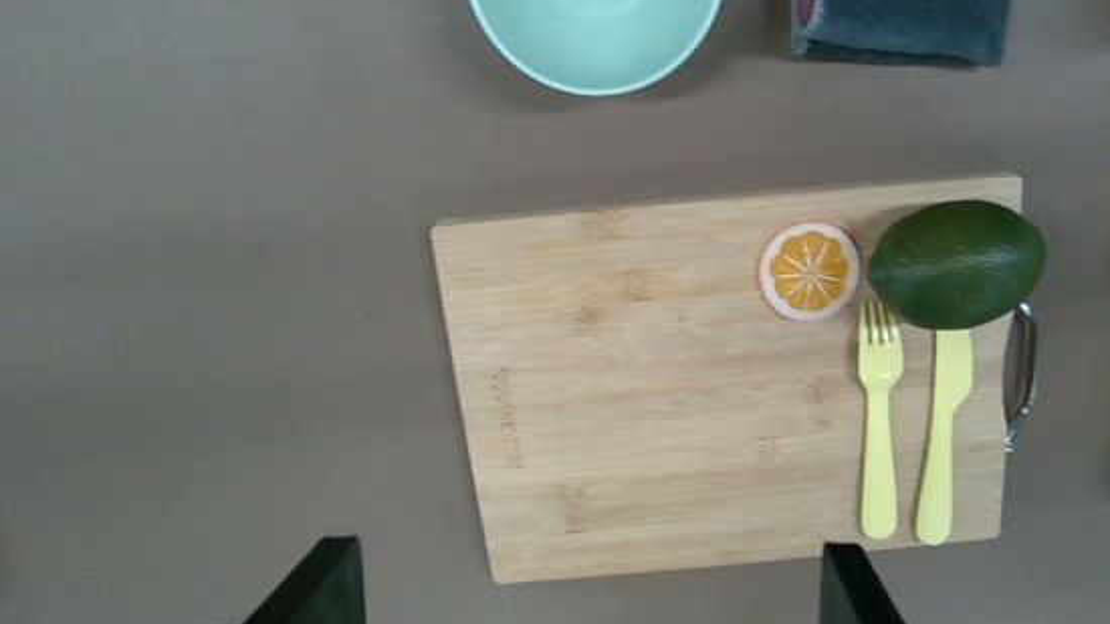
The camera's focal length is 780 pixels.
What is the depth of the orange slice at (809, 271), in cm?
45.0
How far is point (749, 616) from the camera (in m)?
0.528
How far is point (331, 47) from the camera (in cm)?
41.3
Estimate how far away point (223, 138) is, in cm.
42.5
